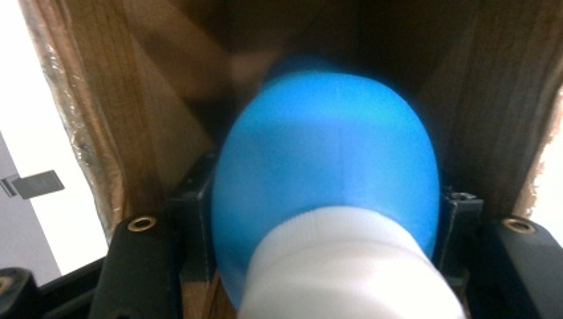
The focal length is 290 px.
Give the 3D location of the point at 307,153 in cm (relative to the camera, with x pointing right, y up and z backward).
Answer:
(0.5, 0.1, -6.1)

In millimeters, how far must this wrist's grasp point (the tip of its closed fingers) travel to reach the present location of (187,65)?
69

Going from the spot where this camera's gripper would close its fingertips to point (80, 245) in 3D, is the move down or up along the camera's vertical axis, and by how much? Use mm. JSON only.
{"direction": "down", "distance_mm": 82}

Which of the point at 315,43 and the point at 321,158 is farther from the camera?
the point at 315,43

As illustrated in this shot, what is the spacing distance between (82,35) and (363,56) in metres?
0.183

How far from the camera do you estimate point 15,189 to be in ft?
0.901

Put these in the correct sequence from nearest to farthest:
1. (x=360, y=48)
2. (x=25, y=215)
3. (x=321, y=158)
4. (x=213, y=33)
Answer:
1. (x=321, y=158)
2. (x=213, y=33)
3. (x=360, y=48)
4. (x=25, y=215)

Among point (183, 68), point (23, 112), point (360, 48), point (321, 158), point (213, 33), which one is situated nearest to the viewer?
point (321, 158)

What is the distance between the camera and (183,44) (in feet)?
0.384

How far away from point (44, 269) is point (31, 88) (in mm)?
201

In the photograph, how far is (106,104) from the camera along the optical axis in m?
0.063

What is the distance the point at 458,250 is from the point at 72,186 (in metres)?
0.314

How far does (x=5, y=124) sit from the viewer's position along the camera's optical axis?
0.814 feet

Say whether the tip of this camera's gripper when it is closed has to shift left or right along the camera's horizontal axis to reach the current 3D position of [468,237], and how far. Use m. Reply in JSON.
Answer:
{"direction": "right", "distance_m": 0.040}

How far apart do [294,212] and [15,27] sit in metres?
0.278

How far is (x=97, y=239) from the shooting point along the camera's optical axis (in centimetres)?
29.7

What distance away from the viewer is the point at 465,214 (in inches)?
2.90

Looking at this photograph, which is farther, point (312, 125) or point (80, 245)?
point (80, 245)

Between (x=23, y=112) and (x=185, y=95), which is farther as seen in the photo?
(x=23, y=112)

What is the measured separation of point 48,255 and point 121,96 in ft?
1.134

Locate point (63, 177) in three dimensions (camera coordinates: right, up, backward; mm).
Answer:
(-205, -16, -268)

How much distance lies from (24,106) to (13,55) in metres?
0.042

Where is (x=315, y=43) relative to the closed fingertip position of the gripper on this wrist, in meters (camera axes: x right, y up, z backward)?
(0.014, 0.091, -0.093)

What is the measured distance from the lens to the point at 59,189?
0.896ft

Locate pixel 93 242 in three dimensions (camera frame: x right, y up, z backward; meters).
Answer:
(-0.196, -0.086, -0.298)

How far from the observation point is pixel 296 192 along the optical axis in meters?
0.061

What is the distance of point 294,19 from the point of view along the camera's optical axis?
200 millimetres
